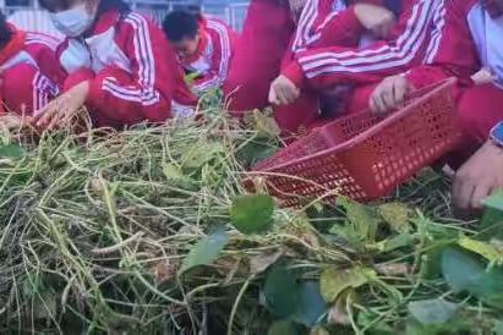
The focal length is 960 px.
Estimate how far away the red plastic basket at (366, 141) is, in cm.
140.9
